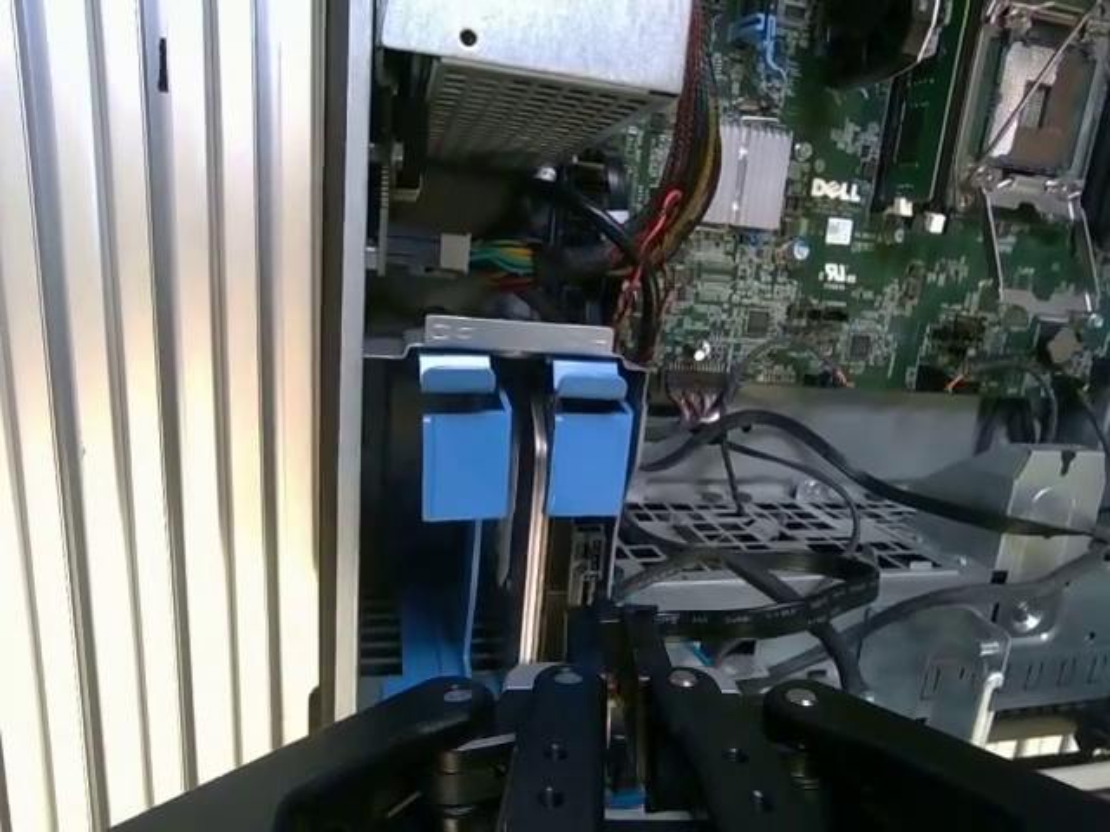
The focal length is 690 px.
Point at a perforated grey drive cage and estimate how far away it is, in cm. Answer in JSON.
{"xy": [538, 77], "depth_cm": 13.8}
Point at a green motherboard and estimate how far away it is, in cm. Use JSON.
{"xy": [892, 293], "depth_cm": 34.0}
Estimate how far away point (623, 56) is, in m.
0.140
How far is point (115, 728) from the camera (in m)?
0.302
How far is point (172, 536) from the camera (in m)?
0.294
